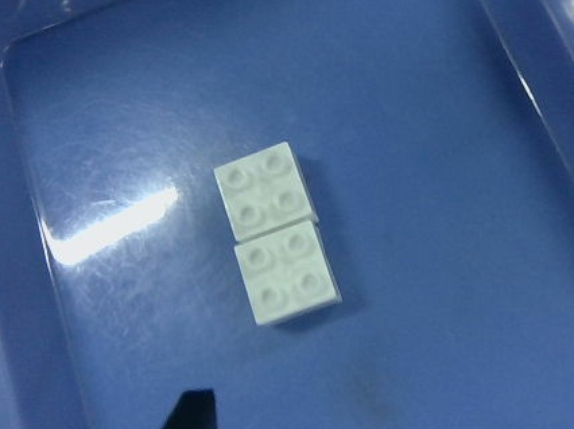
nearer item, the block near (283, 264) vs the blue tray ... The block.
true width of the block near (283, 264) ... 0.033m.
the blue tray near (368, 8) to the block near (283, 264) straight line ... 0.125m.
